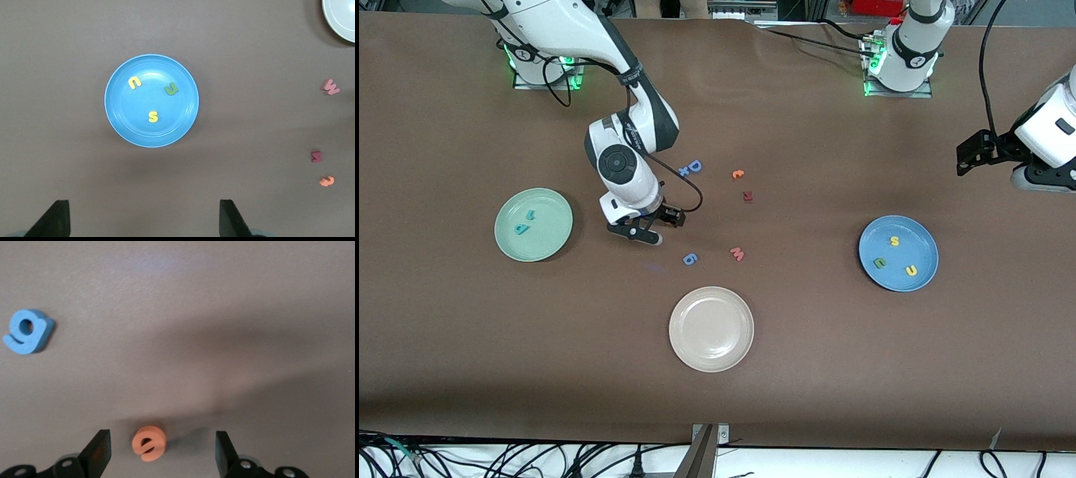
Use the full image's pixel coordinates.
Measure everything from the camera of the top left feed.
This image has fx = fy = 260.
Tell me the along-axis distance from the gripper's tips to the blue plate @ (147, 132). Roughly 0.392 metres
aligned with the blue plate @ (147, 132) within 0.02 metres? Nope
